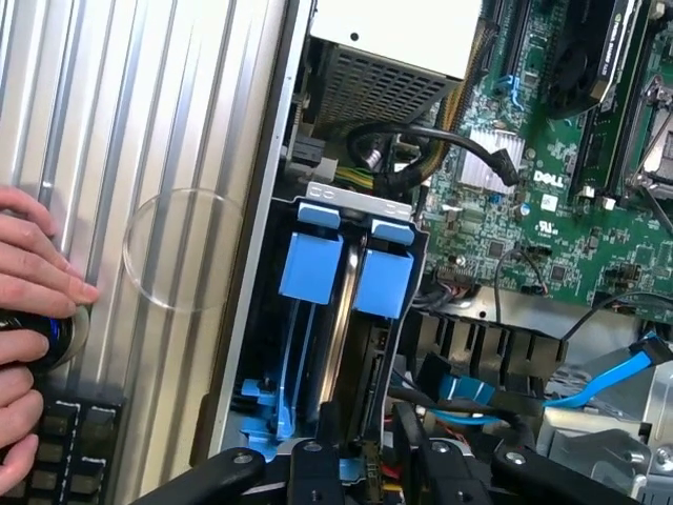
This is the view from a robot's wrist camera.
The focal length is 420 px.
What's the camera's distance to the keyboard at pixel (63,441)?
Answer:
Approximately 0.283m.
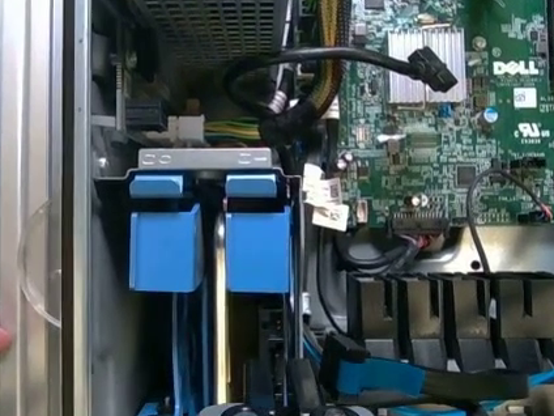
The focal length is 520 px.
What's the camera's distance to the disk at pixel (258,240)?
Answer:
Approximately 0.170m.
